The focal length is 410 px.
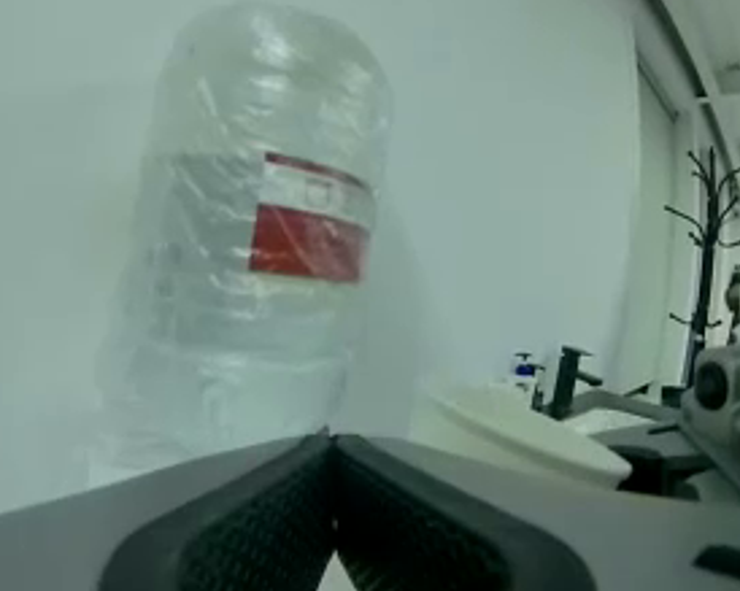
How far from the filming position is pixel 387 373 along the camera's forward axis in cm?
74.1

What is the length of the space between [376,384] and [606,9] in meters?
1.694

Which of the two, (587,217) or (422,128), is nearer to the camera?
(422,128)

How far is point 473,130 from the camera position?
0.825 metres

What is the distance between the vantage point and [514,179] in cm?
92.9

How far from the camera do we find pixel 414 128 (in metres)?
0.720

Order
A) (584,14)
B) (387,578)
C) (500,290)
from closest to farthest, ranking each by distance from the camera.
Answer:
(387,578), (500,290), (584,14)

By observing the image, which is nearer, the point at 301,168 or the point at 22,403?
the point at 301,168

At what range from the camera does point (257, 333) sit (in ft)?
1.033

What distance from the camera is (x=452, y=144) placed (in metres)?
0.787

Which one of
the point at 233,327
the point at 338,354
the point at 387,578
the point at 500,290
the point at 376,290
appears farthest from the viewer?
the point at 500,290

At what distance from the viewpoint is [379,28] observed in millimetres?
647

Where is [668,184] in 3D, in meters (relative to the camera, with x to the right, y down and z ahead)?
(1.865, -0.639, 2.202)

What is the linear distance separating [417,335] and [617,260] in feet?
3.424

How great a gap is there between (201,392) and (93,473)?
148 mm

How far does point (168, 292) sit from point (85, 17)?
405mm

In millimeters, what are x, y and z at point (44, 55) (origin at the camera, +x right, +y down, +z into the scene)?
(-391, -285, 351)

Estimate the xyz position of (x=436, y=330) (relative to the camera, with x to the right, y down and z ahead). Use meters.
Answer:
(0.131, 0.070, 0.808)

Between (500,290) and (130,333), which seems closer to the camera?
(130,333)

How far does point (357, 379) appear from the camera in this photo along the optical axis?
0.701 m

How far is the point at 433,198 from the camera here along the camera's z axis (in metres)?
0.767

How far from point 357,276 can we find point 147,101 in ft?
1.186

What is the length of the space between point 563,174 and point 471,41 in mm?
480
